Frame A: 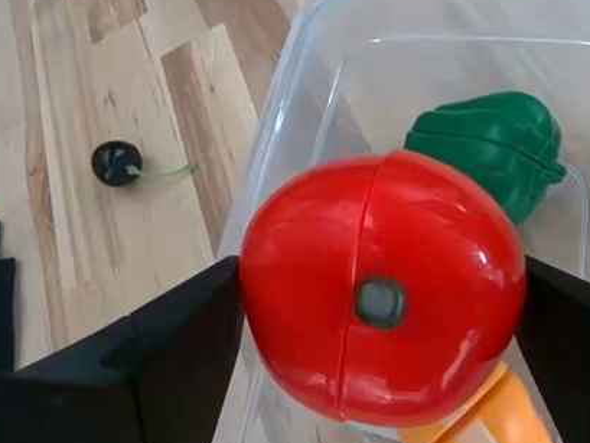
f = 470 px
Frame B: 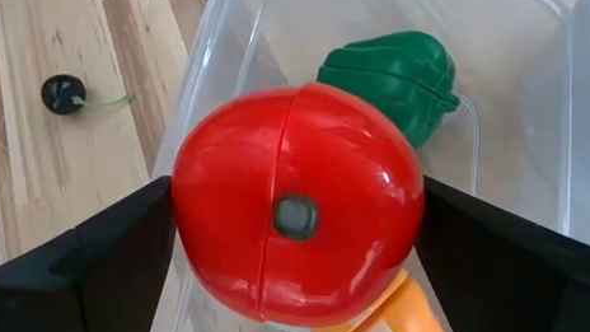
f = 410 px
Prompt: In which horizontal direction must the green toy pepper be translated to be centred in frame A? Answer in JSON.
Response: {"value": "left"}

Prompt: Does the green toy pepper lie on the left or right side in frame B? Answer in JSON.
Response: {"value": "right"}

